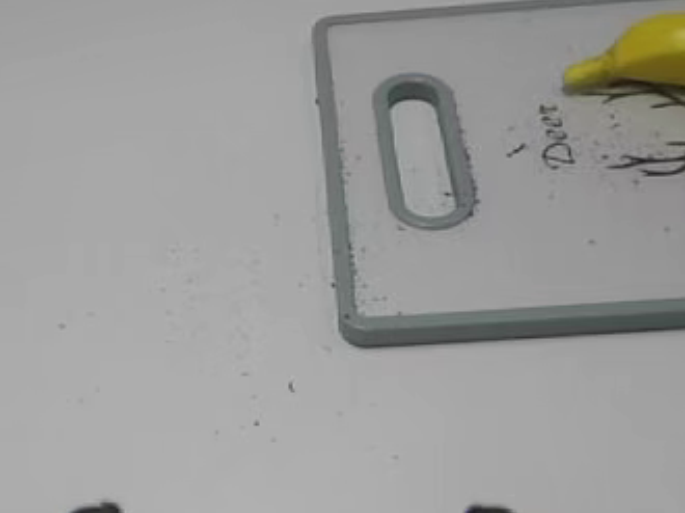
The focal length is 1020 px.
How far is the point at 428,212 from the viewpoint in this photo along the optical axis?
1.551 ft

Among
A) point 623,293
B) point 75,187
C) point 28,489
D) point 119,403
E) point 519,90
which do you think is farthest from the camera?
point 519,90

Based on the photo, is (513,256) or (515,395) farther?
(513,256)

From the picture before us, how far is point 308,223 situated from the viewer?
1.555 ft

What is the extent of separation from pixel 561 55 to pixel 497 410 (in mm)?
228

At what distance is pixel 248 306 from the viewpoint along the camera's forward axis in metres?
0.440

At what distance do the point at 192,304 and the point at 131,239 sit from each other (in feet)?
0.167

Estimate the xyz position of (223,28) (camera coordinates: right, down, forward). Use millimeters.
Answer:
(-68, -129, 582)

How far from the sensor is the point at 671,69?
1.675 feet

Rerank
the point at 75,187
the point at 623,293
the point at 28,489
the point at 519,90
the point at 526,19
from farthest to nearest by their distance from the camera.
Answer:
the point at 526,19, the point at 519,90, the point at 75,187, the point at 623,293, the point at 28,489

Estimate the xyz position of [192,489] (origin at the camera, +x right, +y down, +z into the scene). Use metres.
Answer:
(-0.057, 0.088, 0.378)

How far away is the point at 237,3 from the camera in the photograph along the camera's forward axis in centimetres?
59.9

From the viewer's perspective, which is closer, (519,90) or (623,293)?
(623,293)

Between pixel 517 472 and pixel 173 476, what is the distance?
5.11 inches

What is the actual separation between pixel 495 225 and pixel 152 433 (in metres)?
0.180

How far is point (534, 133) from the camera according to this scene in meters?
0.507

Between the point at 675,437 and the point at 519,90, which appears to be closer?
the point at 675,437

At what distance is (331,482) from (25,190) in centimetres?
22.3

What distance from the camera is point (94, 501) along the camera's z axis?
1.229 feet

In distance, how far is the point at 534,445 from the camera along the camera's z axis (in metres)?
0.390

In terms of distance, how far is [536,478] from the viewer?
0.380 m

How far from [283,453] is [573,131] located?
22.4cm

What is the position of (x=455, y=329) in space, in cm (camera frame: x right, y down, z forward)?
(4.7, 3.0, 42.6)
